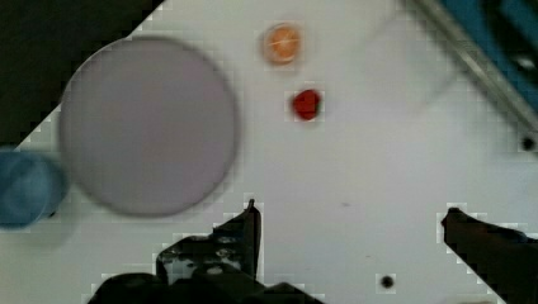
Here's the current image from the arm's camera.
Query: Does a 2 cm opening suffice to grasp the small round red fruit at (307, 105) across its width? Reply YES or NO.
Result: NO
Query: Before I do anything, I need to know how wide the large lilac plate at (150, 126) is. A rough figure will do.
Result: 25 cm
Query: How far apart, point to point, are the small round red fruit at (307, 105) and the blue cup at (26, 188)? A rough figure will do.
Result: 39 cm
